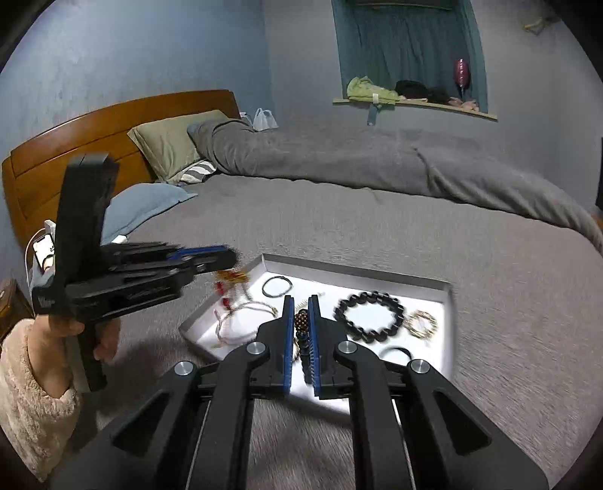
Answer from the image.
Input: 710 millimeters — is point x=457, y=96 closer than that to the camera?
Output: No.
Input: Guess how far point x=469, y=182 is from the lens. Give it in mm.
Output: I'd estimate 521 millimeters.
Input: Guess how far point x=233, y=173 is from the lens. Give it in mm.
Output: 990 millimeters from the camera.
